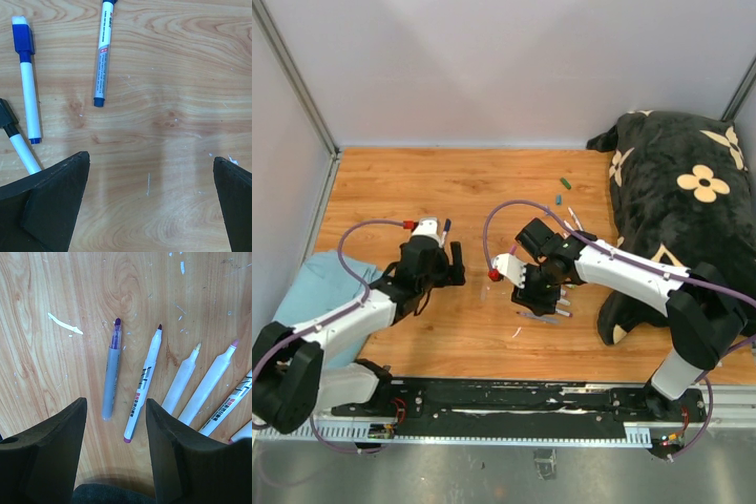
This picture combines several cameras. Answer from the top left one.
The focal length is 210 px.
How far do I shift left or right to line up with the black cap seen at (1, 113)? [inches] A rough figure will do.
Approximately 5 in to the left.
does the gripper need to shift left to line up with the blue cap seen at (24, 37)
Yes.
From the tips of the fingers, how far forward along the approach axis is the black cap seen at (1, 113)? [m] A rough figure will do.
It's 0.04 m.
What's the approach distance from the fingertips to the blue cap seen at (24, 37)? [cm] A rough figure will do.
It's 10 cm.
